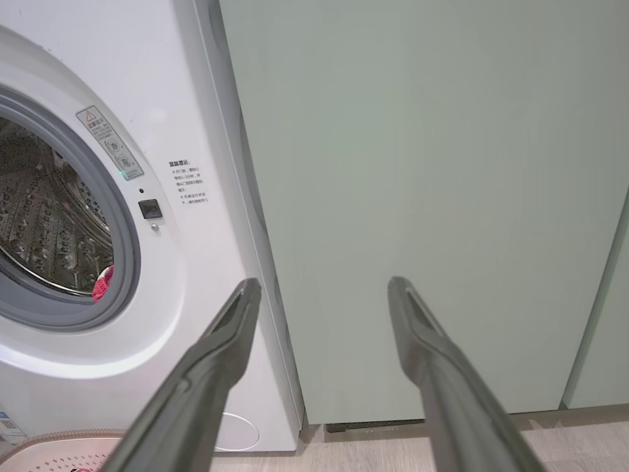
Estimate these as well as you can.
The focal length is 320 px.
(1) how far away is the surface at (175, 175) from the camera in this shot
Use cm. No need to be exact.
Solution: ~36cm
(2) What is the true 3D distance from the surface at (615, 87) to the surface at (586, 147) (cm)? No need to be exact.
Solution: ~6cm
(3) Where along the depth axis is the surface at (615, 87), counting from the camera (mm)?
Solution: ~312mm
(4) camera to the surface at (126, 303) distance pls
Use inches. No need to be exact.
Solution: ~18in
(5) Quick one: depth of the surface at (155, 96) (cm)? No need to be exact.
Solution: ~33cm
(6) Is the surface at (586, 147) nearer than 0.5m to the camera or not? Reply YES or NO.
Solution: YES
